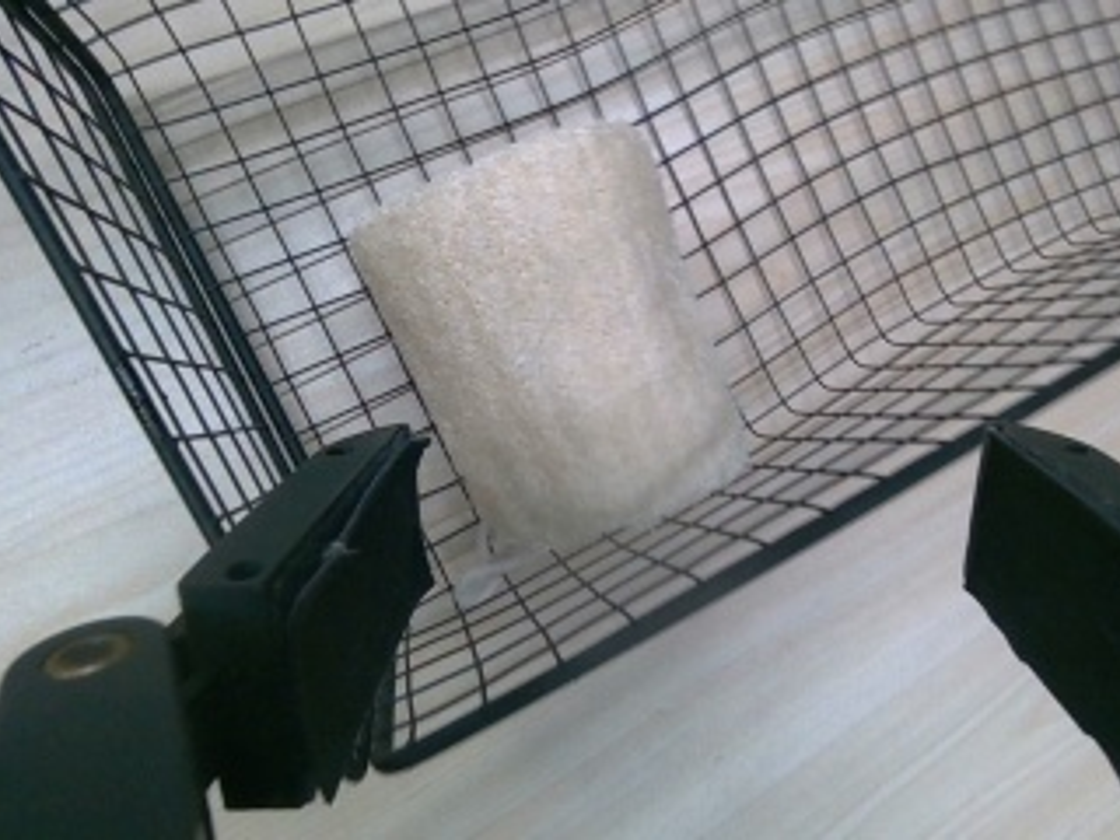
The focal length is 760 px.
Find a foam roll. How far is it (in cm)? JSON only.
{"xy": [558, 330], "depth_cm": 14.1}
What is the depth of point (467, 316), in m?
0.141
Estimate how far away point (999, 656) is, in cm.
24.3
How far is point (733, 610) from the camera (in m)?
0.217
